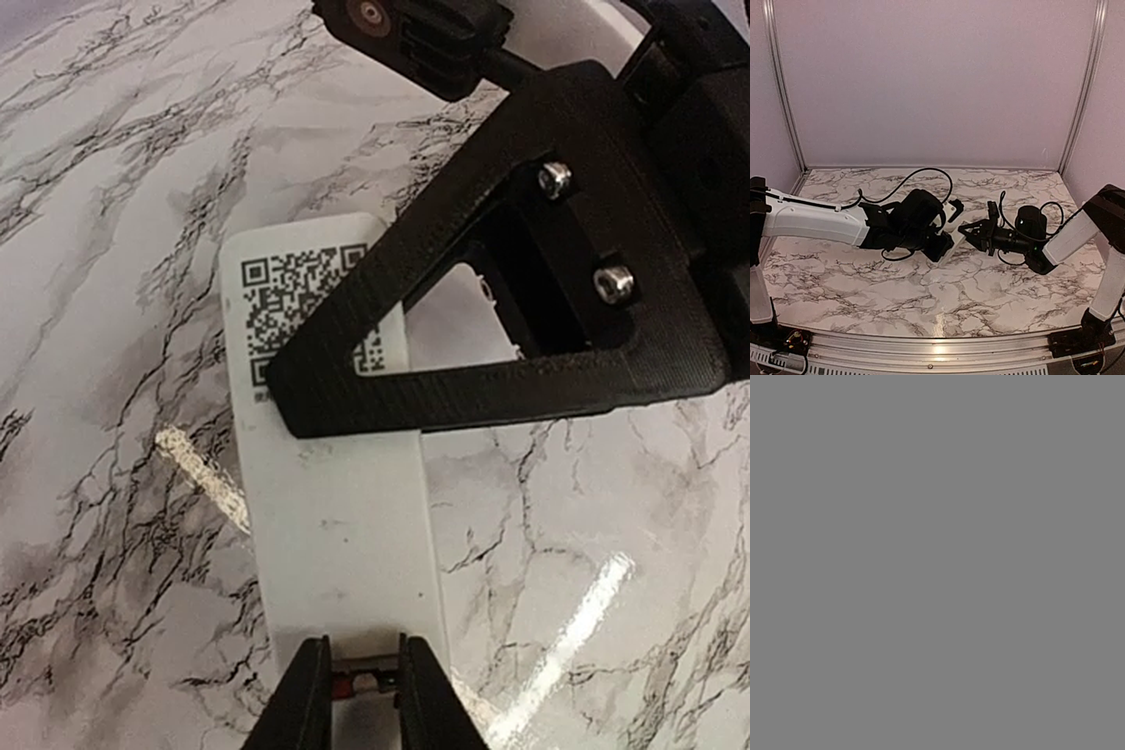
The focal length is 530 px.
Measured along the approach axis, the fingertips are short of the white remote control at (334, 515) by 1.4 centimeters.
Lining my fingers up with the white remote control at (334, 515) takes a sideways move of 0.6 centimeters to the left.
